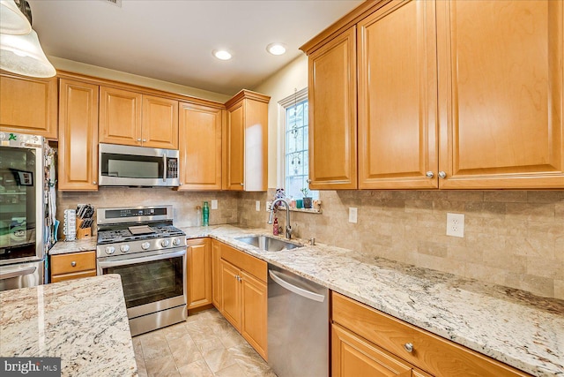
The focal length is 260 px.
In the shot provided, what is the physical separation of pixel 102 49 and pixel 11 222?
5.39ft

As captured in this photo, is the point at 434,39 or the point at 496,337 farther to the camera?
the point at 434,39

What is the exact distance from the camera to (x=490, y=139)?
1.05 metres

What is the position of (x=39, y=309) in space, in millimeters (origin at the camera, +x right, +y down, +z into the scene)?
(-864, 430, 928)

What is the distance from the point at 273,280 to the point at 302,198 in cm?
93

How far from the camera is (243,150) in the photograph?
292cm

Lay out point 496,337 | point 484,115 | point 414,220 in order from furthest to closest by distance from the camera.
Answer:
point 414,220, point 484,115, point 496,337

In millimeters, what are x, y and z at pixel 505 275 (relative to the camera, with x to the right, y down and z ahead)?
(1071, 414, 1249)

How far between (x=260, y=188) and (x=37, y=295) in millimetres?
2086

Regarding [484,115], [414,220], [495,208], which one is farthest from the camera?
[414,220]

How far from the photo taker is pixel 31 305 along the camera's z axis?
96 centimetres

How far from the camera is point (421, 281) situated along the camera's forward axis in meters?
1.34

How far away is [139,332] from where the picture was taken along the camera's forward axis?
2.36 m

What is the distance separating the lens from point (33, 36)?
124 centimetres

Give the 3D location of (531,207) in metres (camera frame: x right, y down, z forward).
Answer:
(1.13, 0.08, 1.18)

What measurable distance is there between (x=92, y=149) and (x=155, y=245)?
1.09 metres

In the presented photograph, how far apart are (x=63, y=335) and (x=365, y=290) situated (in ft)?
3.72

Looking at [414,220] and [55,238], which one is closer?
[414,220]

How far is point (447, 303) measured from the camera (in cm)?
109

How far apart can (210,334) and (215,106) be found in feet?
8.10

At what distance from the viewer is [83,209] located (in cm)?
257

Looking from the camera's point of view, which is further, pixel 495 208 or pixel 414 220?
pixel 414 220

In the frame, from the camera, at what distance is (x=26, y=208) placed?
6.33 feet
